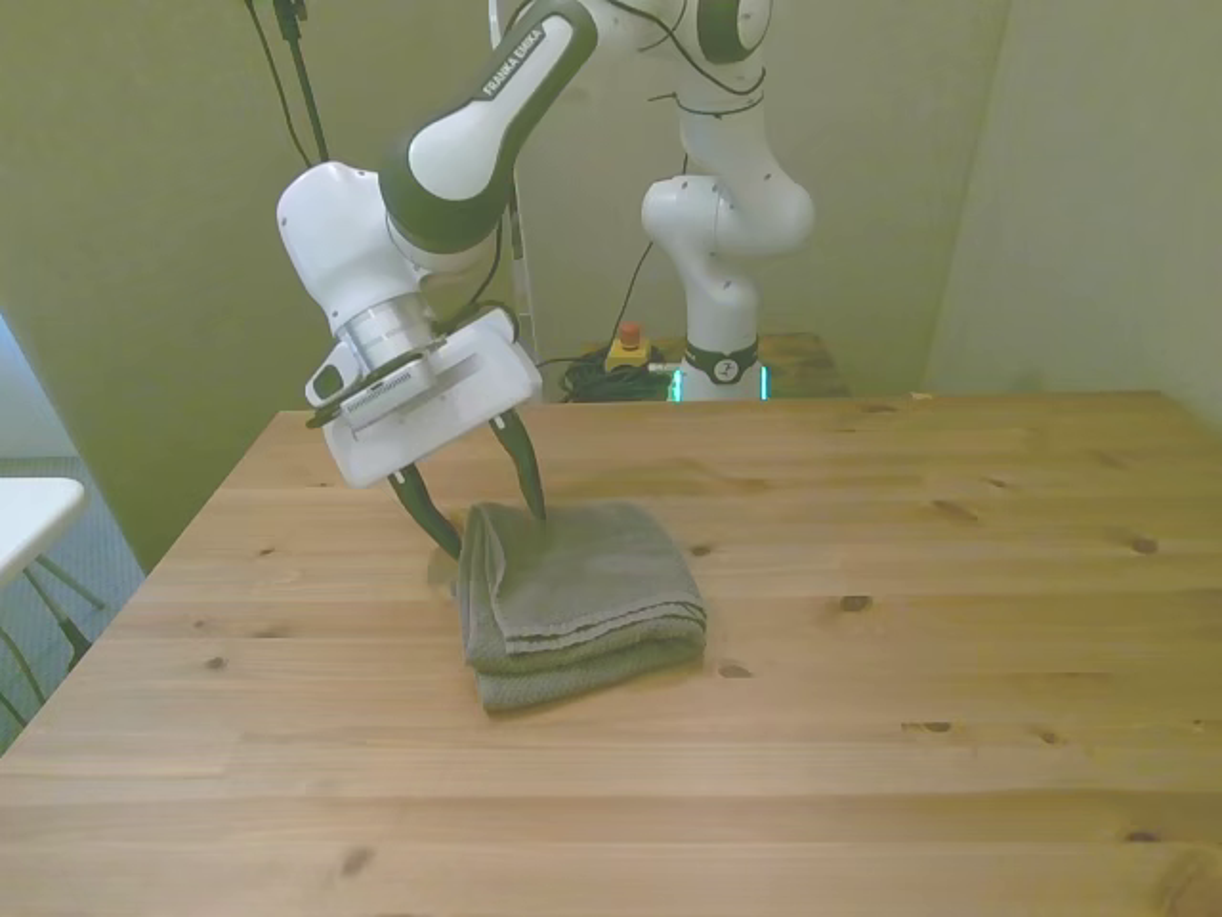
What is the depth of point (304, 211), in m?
0.605
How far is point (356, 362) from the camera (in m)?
0.624
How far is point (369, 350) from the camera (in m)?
0.616
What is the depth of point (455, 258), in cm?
61.4
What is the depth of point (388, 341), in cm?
61.5
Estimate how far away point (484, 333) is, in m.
0.623
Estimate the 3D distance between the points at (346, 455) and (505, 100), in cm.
32.7
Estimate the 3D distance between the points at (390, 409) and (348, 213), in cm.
16.5
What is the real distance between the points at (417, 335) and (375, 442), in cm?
10.6
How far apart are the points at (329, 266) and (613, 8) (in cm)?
34.9
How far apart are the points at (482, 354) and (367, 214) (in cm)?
15.1
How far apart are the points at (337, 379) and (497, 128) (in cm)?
24.4
